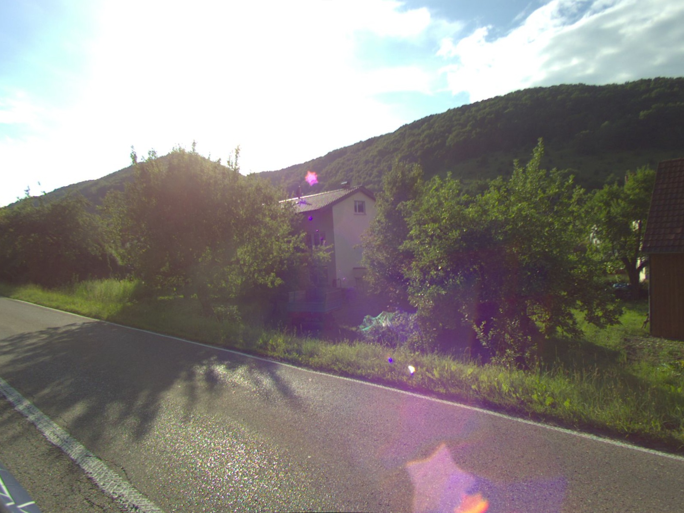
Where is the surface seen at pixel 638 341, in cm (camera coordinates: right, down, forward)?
(1246, 346, 1829)

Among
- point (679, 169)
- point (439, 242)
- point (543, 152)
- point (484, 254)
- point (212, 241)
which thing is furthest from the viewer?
point (679, 169)

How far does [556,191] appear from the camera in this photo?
9276 mm

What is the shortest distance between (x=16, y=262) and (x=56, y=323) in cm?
2216

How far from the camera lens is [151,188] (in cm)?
1346

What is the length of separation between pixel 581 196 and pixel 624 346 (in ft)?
32.7

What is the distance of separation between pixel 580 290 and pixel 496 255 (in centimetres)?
197

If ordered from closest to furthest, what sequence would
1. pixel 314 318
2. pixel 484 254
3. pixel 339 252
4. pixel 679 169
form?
pixel 484 254 → pixel 314 318 → pixel 679 169 → pixel 339 252

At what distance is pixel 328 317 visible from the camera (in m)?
18.3

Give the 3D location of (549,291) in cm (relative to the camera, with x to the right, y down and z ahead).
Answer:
(358, 59, 750)

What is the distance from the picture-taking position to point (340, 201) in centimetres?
3351

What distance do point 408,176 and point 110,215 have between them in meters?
14.1

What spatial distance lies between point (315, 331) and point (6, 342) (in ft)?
38.8

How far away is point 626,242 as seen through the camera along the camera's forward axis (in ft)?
92.1

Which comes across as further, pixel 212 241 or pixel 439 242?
pixel 212 241

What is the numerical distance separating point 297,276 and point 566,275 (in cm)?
1516

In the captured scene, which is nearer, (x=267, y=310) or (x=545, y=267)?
(x=545, y=267)

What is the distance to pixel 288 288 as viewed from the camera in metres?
20.5

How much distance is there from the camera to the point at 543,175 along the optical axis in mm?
10234

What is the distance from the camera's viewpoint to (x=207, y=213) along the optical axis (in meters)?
15.2

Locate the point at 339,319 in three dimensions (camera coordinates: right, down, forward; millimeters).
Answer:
(-135, 3219, 22623)

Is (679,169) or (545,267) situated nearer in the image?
(545,267)

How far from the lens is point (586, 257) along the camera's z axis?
322 inches
